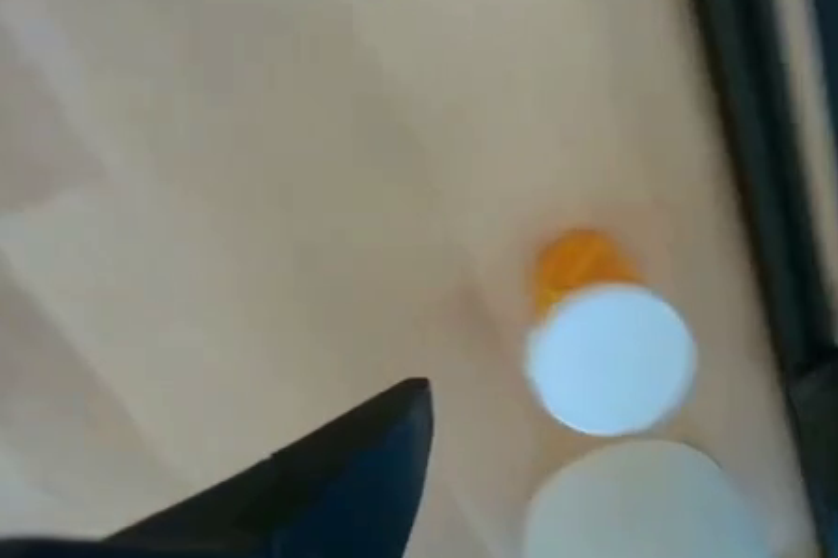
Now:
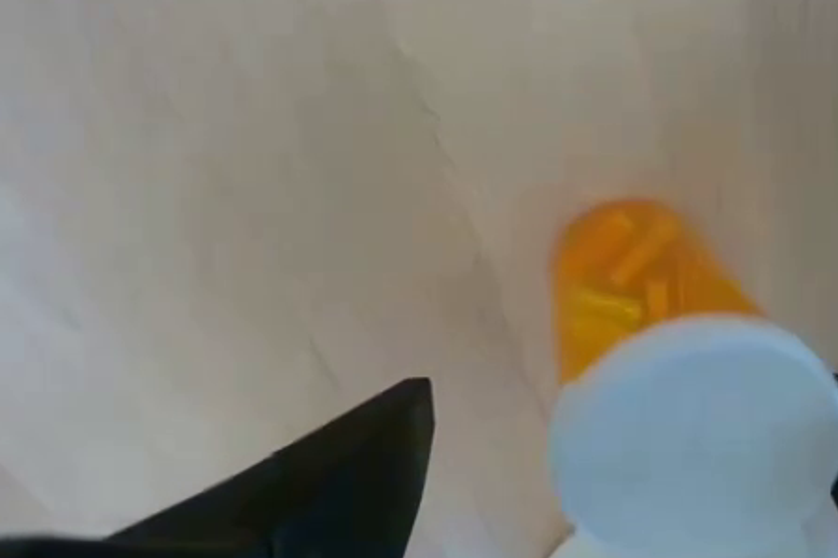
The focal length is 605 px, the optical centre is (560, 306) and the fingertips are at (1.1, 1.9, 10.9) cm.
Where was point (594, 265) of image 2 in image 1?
[556, 274]
